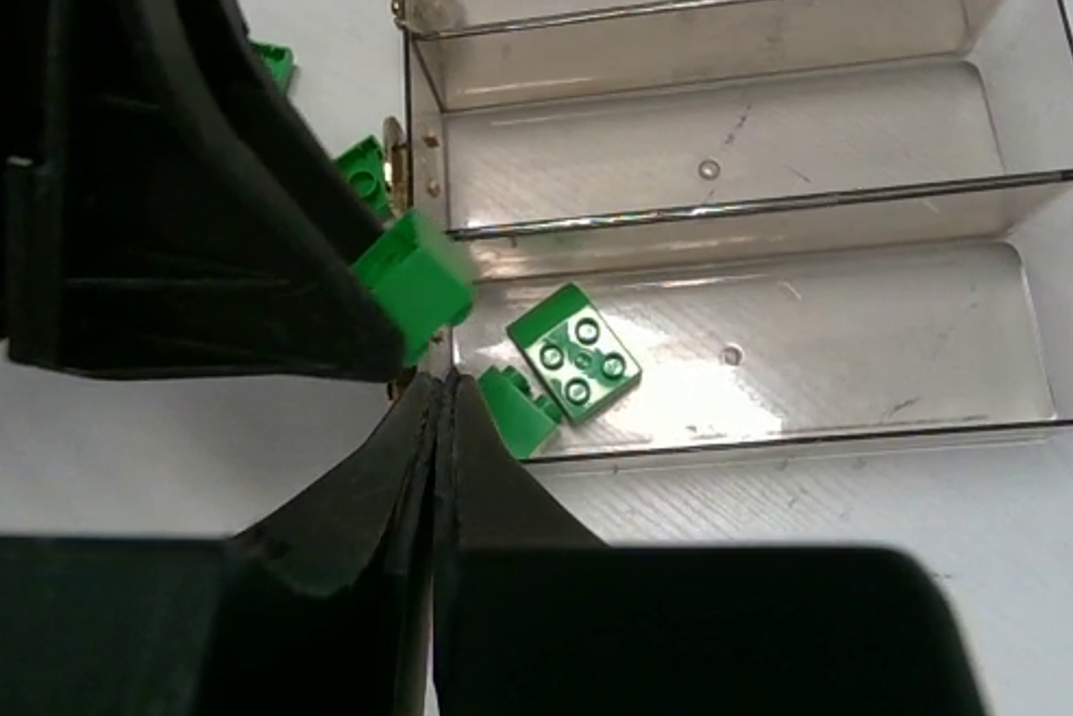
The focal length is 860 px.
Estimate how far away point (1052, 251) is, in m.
0.31
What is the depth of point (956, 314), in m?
0.32
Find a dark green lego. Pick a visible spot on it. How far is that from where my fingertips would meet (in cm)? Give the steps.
Where the fingertips would meet: pixel (445, 395), depth ≈ 14.9 cm
Dark green lego: pixel (527, 423), depth ≈ 30.1 cm
Forward = object depth − fingertip depth = 30.1 − 14.9 = 15.2 cm
Right of the fingertips ≈ 2.3 cm
Down from the fingertips ≈ 2.7 cm
Total distance = √(forward² + right² + down²) = √(15.2² + 2.3² + 2.7²) = 15.6 cm
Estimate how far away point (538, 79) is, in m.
0.35
